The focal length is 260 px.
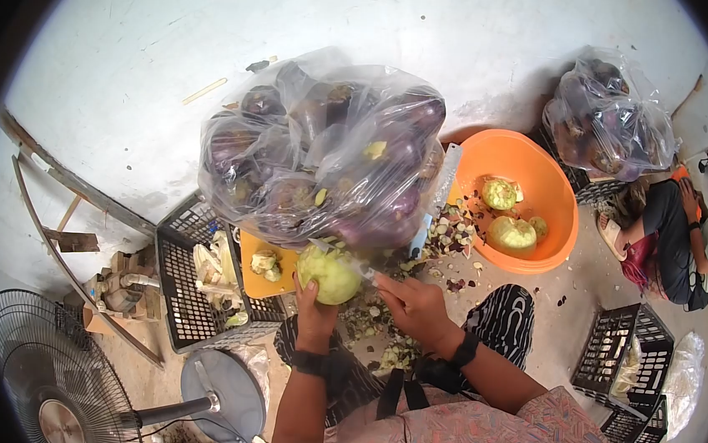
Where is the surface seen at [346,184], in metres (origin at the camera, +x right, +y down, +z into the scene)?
(-0.011, -0.054, 0.376)

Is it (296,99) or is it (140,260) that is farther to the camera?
(140,260)

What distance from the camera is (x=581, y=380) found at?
19.85 inches

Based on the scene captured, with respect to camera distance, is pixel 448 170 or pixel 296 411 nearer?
pixel 296 411

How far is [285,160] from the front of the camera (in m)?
0.388

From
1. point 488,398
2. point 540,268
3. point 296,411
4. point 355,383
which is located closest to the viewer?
point 488,398

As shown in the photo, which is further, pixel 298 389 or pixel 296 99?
pixel 296 99

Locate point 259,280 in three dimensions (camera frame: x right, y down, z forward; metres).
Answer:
(-0.233, 0.140, 0.586)

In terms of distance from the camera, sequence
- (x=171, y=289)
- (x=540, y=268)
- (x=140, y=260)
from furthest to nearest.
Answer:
(x=140, y=260), (x=171, y=289), (x=540, y=268)

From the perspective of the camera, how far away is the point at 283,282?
579mm

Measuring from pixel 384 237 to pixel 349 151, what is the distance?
20.2cm

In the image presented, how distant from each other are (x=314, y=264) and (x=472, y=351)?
26.4cm

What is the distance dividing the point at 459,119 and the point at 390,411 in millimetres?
931

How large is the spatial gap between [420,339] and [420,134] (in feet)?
1.026

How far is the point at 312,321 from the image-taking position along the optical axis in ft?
1.220

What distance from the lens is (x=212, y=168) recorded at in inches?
14.01

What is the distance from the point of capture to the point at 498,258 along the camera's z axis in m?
0.619

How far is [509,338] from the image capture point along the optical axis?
0.373 meters

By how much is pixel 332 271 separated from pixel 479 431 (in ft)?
0.937

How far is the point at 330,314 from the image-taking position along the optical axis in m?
0.415

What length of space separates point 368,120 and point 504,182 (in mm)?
679

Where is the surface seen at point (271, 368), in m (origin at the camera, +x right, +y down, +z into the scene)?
(-0.296, 0.499, 0.748)

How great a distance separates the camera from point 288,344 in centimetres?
40.4
